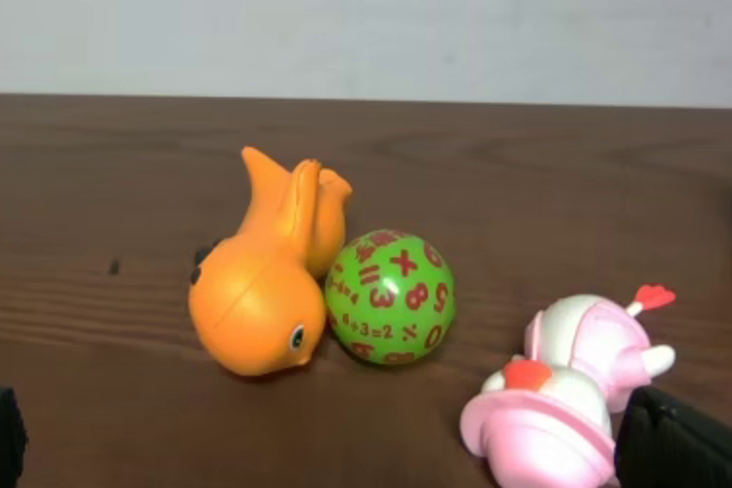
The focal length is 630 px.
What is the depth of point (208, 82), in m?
0.65
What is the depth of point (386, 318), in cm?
29.6
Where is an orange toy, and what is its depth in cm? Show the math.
Location: (254, 297)
Edge pixels: (209, 252), (319, 277)
Apparent span = √((319 - 209)² + (277 - 252)²) = 113 px
Actual span ≈ 5.8 cm
Depth = focal length × actual span / apparent span = 630 × 5.8 / 113 = 32.3 cm
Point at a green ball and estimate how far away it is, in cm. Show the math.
Location: (392, 277)
Edge pixels: (390, 231), (390, 363)
Apparent span = 363 - 231 = 132 px
Actual span ≈ 6.4 cm
Depth = focal length × actual span / apparent span = 630 × 6.4 / 132 = 30.5 cm
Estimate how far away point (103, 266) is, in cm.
41.1
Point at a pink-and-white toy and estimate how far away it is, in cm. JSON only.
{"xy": [533, 423], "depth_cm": 24.5}
